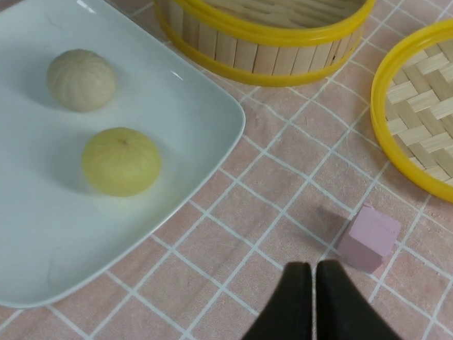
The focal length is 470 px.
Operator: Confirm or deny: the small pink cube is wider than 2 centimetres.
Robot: Yep
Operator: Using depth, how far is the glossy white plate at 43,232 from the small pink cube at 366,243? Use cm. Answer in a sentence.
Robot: My estimate is 23.8 centimetres.
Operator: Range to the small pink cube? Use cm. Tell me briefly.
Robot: 35.4 centimetres.
